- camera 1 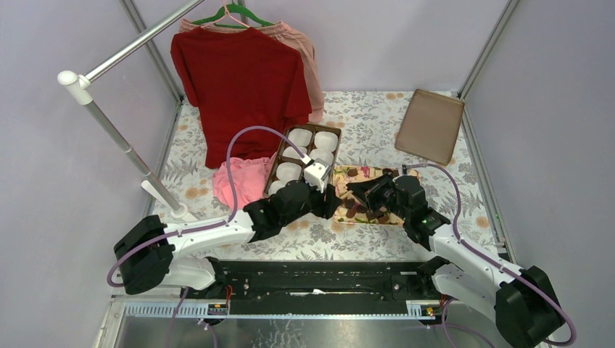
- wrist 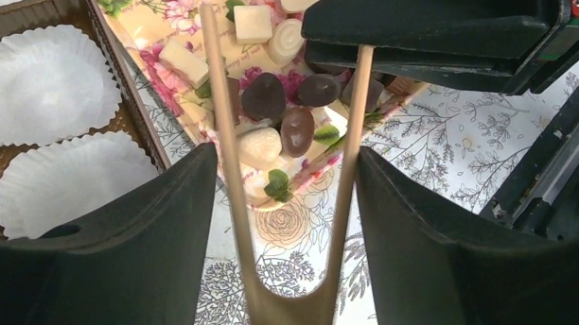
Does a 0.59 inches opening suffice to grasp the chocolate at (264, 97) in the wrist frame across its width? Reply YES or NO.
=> NO
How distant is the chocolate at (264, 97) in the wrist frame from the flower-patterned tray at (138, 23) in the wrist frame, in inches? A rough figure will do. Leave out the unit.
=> 4
